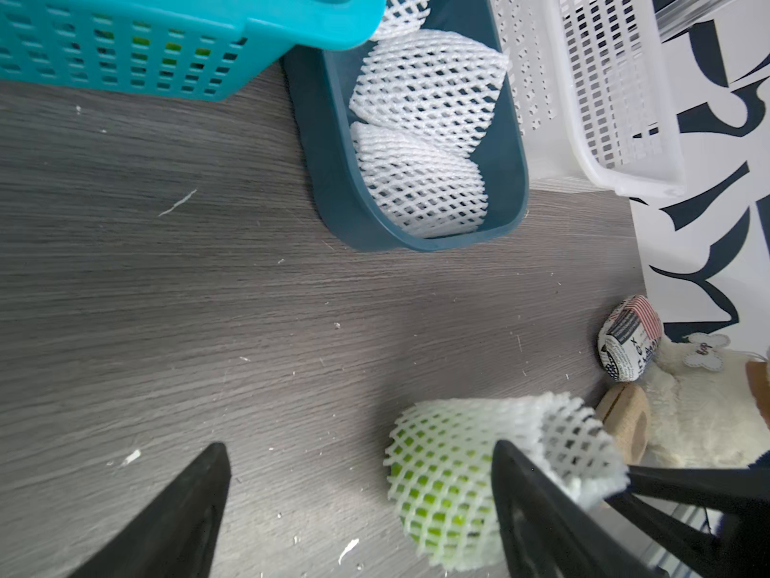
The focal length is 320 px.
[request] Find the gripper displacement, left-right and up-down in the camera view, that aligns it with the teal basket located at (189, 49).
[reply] The offset is 64 millimetres left and 106 millimetres up.
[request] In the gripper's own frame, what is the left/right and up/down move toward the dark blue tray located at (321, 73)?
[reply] The in-plane displacement from the gripper axis to the dark blue tray located at (321, 73) amounts to 16 millimetres left and 101 millimetres up.
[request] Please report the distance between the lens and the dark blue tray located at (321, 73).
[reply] Depth: 160 millimetres.
